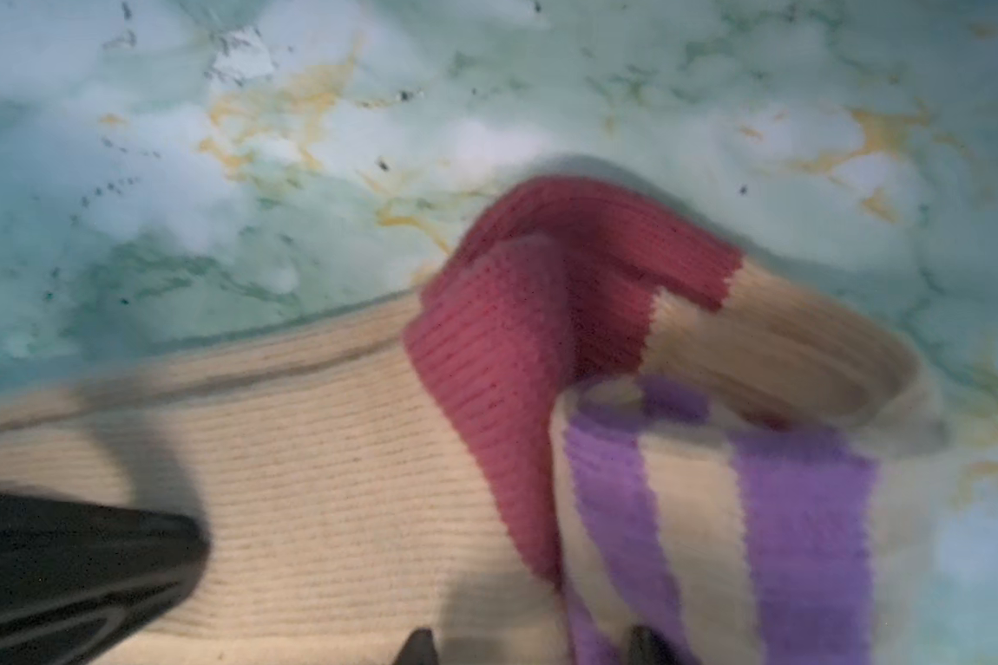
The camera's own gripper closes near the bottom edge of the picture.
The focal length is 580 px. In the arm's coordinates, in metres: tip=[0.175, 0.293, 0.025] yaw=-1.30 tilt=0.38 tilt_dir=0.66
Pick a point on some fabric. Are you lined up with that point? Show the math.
Fabric: at (360, 456)
Where the gripper would land: (527, 640)
Error right in the picture: about -0.030 m
Error up in the picture: about 0.028 m
Picture right, in the arm's axes = (cos(yaw), sin(yaw)) = (cos(-1.30), sin(-1.30)) = (0.267, -0.964)
Picture up, in the arm's axes = (-sin(yaw), cos(yaw)) = (0.964, 0.267)
Move = error right * picture right + error up * picture up = -0.030 * (0.267, -0.964) + 0.028 * (0.964, 0.267) = (0.019, 0.036) m
Goal = tip + move = (0.175, 0.293) + (0.019, 0.036) = (0.194, 0.329) m
Distance to move = sqrt(0.019^2 + 0.036^2) = 0.041 m
Lined up (within 0.02 m)? 0.041 >= 0.02, so no
